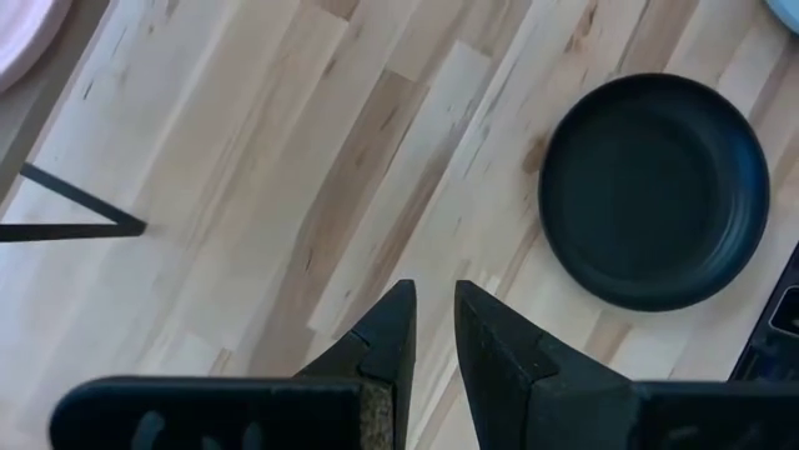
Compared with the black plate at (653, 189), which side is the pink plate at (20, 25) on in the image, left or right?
left
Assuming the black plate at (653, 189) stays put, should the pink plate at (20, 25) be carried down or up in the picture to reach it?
down
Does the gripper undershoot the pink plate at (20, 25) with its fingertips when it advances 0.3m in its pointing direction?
No.
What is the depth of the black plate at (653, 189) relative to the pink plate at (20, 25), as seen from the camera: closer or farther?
farther
